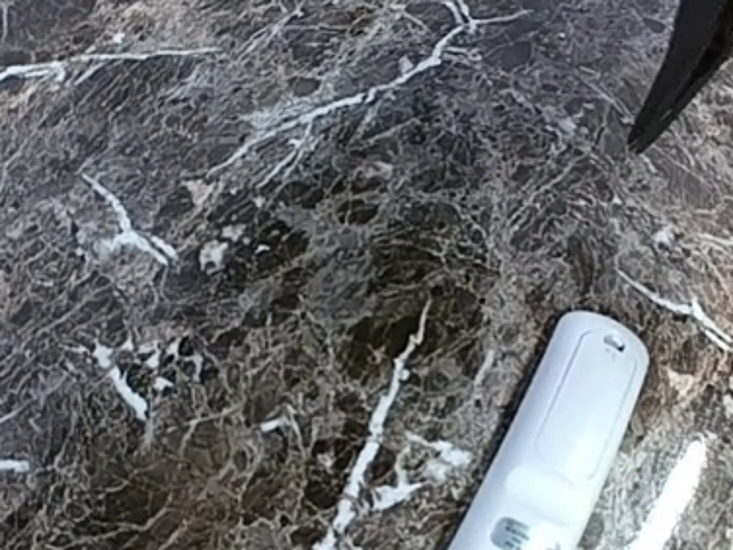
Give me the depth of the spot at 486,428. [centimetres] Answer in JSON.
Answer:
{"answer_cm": 27.0}
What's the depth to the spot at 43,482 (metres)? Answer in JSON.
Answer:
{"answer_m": 0.240}
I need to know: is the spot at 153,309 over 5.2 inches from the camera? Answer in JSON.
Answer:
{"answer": true}
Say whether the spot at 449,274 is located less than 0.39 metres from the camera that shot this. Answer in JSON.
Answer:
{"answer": true}
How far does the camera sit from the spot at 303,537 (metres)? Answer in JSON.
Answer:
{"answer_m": 0.243}
